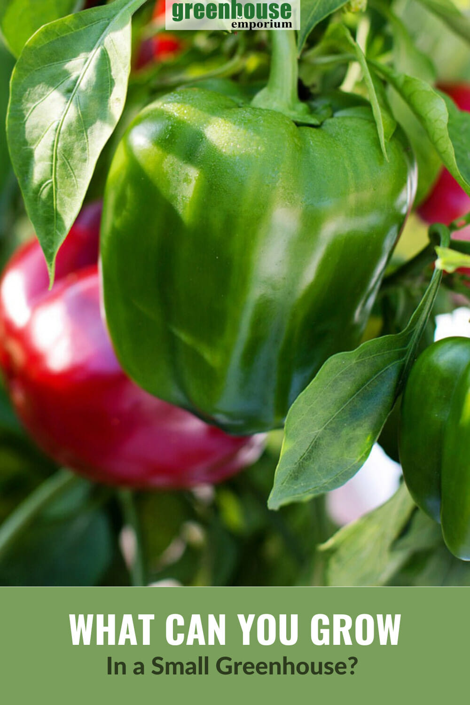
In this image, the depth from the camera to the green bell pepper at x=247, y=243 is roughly 28.9 cm.
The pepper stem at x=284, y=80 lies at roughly 31.1 cm from the camera.
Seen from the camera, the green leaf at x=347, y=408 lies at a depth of 28.1 cm.
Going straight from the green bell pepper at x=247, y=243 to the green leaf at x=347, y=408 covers 4.8 cm.
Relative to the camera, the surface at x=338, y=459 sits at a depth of 27.7 cm.
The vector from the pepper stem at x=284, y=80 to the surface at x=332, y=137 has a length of 2.6 cm.
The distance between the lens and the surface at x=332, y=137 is 29.6 cm.
